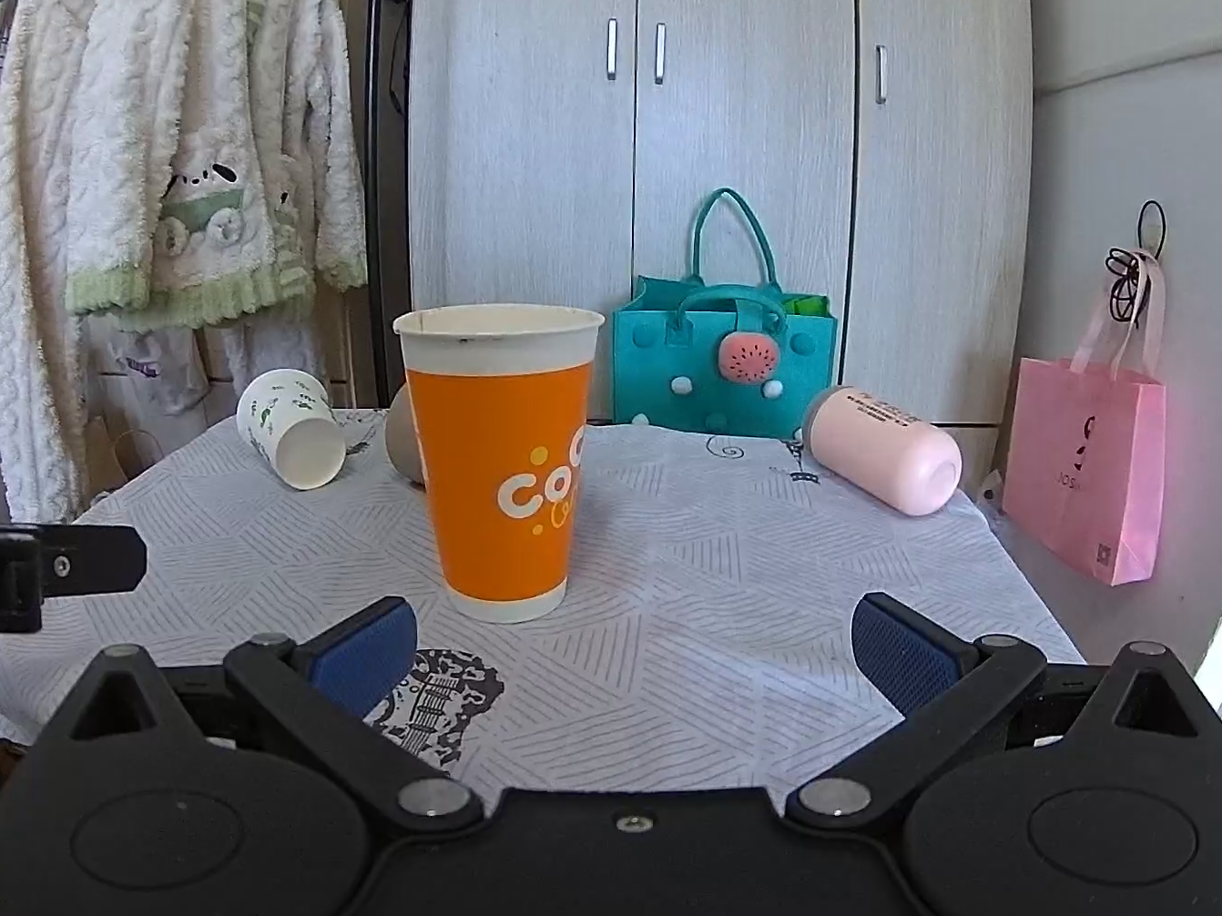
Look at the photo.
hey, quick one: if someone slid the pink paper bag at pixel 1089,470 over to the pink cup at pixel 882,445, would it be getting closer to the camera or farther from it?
closer
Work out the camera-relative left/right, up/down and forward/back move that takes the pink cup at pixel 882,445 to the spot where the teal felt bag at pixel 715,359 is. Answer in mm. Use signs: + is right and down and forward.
(-53, -115, 455)
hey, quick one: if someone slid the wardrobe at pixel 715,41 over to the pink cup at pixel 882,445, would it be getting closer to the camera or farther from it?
closer
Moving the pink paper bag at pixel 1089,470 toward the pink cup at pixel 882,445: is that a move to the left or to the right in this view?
left
